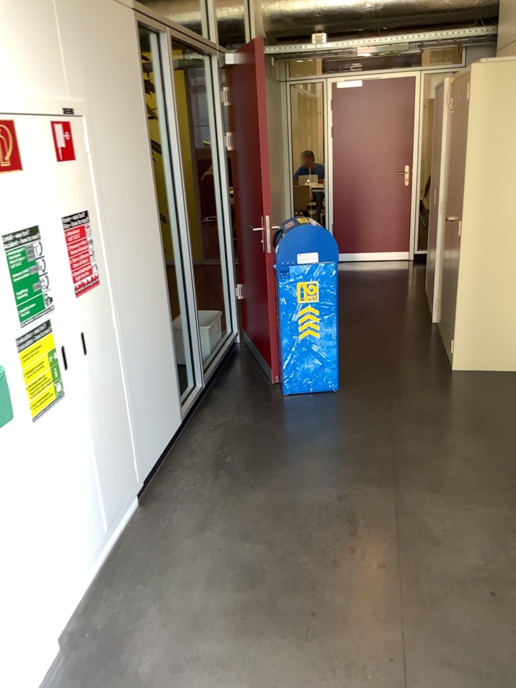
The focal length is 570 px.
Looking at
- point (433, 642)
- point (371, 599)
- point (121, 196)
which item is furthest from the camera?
point (121, 196)

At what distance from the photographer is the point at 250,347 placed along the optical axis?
4363 mm

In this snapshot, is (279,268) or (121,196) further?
(279,268)

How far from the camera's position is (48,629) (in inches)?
72.0

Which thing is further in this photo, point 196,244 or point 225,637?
point 196,244

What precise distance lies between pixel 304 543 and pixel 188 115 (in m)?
3.03

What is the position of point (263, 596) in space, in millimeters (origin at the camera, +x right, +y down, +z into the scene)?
(24, 942, 2062)

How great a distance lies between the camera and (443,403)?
3406 mm

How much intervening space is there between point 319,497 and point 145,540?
0.80 meters

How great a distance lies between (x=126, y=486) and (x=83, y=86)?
64.8 inches

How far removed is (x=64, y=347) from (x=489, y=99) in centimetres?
277

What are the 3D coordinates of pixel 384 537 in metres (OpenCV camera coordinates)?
(0.52, 0.82, 2.32)

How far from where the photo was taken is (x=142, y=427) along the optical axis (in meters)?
2.71

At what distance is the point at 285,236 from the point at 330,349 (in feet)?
2.51

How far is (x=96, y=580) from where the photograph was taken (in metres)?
2.19

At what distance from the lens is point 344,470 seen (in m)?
2.81

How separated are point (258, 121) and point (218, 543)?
2331mm

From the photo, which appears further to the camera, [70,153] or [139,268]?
[139,268]

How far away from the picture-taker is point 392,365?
3.99 m

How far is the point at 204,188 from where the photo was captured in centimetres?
423

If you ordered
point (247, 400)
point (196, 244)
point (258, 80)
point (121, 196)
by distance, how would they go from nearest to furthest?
point (121, 196), point (258, 80), point (247, 400), point (196, 244)

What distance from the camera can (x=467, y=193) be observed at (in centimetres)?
351

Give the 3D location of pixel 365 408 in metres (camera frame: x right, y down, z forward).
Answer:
(0.65, 0.43, 3.42)
